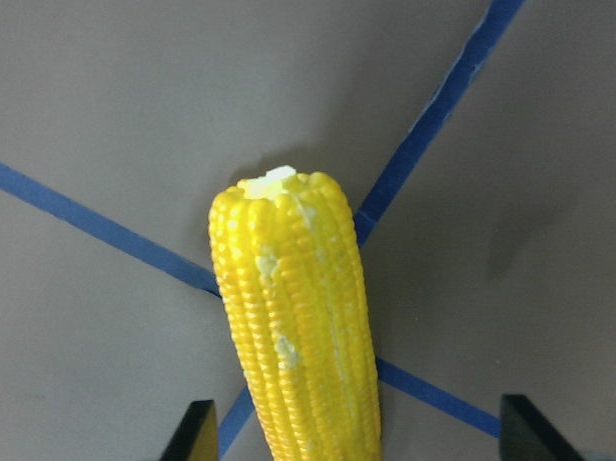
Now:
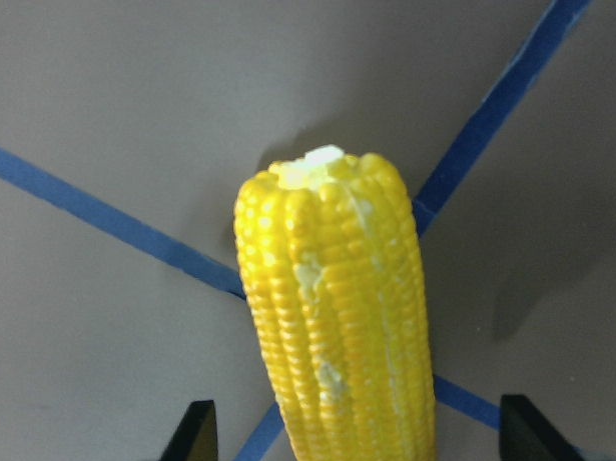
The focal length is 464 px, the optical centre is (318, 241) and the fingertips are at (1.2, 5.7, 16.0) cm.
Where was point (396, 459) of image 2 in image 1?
[343, 420]
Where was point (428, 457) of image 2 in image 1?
[372, 422]
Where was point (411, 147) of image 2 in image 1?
[353, 167]
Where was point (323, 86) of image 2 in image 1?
[280, 119]
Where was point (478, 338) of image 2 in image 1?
[416, 326]
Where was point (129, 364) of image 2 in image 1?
[117, 355]
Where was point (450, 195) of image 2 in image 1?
[387, 206]
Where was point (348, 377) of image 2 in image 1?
[301, 348]
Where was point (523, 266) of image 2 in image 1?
[450, 264]
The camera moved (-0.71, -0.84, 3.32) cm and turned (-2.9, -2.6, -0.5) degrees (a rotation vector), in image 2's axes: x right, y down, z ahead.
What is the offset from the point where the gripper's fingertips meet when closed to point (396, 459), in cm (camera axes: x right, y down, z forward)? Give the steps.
Match in image 1: (343, 420)
Lens distortion: small
Corrected for the turn = (343, 420) rotated by (2.9, 2.6, 0.5) degrees = (362, 394)
Shift in y = 394 - 459 = -65 px
Pixels from centre = 394 - 241 = 153 px
Depth = (focal length * move down - pixels from centre * move ahead) / shift = (464 * (-0.84) - 153 * 3.32) / (-65) = (-389.76 - 507.96) / (-65) = -897.72 / (-65) = 13.8 cm
Right of the camera = (x - centre x) * depth / focal length = (396 - 318) * 13.8 / 464 = 2.3 cm
Down from the camera = (y - centre y) * depth / focal length = (459 - 241) * 13.8 / 464 = 6.5 cm
Offset = (right, down, depth) - fingertips = (2.3, 6.5, 13.8) - (1.2, 5.7, 16.0) = (1.1, 0.8, -2.2) cm
Between the fingers? yes
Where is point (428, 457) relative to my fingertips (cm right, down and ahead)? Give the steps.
Match in image 1: (372, 422)
Lens distortion: small
Corrected for the turn = (372, 422) rotated by (2.9, 2.6, 0.5) degrees = (391, 397)
Shift in y = 397 - 457 = -60 px
Pixels from centre = 397 - 241 = 156 px
Depth = (focal length * move down - pixels from centre * move ahead) / shift = (464 * (-0.84) - 156 * 3.32) / (-60) = (-389.76 - 517.92) / (-60) = -907.68 / (-60) = 15.1 cm
Right of the camera = (x - centre x) * depth / focal length = (428 - 318) * 15.1 / 464 = 3.6 cm
Down from the camera = (y - centre y) * depth / focal length = (457 - 241) * 15.1 / 464 = 7.0 cm
Offset = (right, down, depth) - fingertips = (3.6, 7.0, 15.1) - (1.2, 5.7, 16.0) = (2.4, 1.3, -0.9) cm
Between the fingers? maybe
